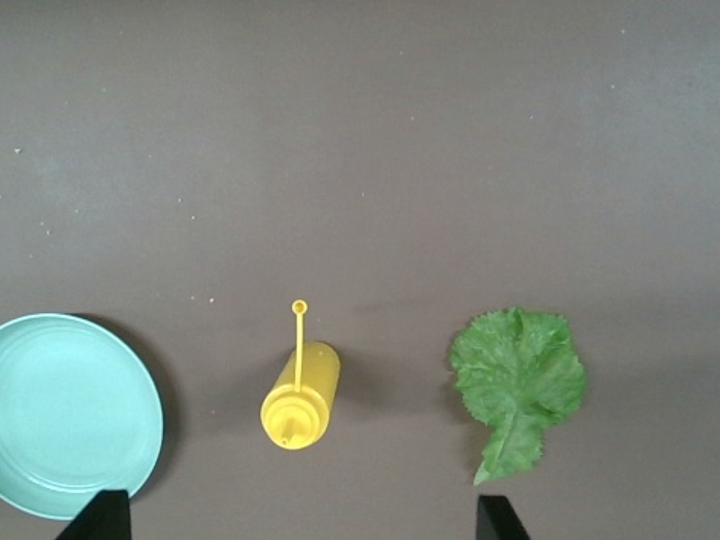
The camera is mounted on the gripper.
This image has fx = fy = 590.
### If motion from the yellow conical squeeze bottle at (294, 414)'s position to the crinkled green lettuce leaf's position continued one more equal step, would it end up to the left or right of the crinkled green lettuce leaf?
right

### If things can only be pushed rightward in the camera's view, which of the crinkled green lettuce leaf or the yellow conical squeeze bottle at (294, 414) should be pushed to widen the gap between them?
the crinkled green lettuce leaf

